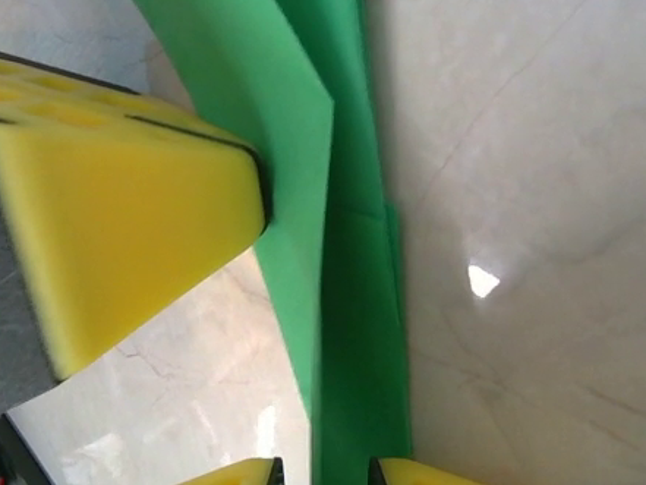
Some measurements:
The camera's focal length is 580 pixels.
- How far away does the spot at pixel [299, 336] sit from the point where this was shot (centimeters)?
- 10.2 centimeters
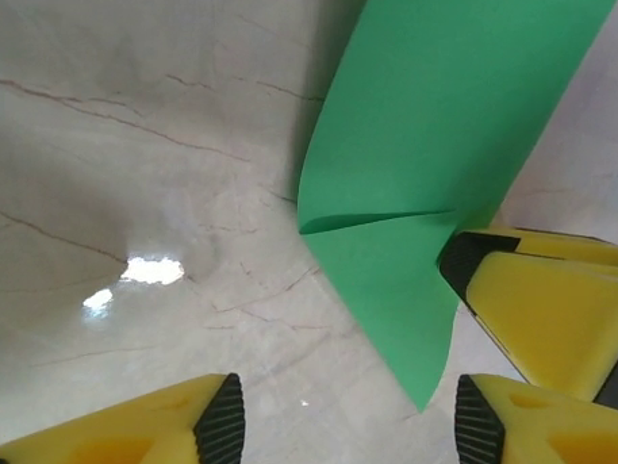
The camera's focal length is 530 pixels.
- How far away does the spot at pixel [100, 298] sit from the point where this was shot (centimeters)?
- 10.0 centimeters
